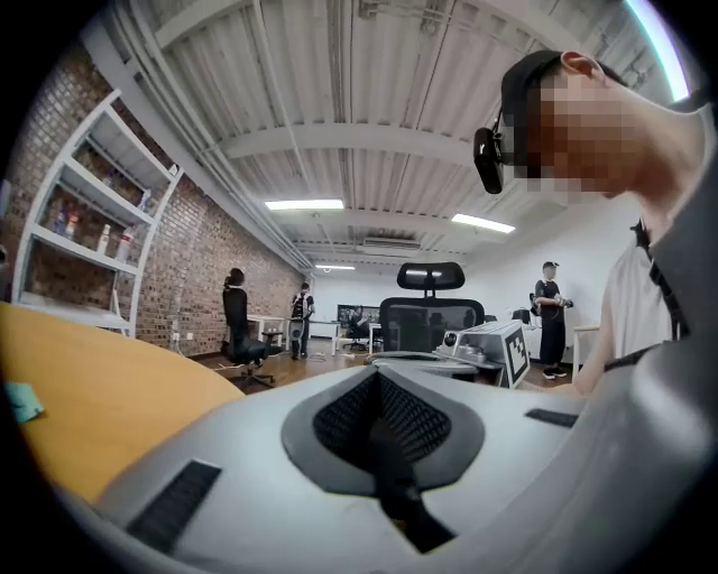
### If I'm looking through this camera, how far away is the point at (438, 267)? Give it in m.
0.91 m.

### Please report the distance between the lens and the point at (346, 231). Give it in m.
4.03 m.

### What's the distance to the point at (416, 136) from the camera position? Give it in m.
1.53 m.

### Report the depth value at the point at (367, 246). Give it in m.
4.04 m.

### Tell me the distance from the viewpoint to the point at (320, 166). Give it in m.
2.14 m.

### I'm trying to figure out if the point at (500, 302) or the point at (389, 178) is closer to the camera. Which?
The point at (389, 178).

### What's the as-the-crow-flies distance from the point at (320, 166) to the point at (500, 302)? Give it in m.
4.42 m.

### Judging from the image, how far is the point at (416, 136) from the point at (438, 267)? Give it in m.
1.69 m.

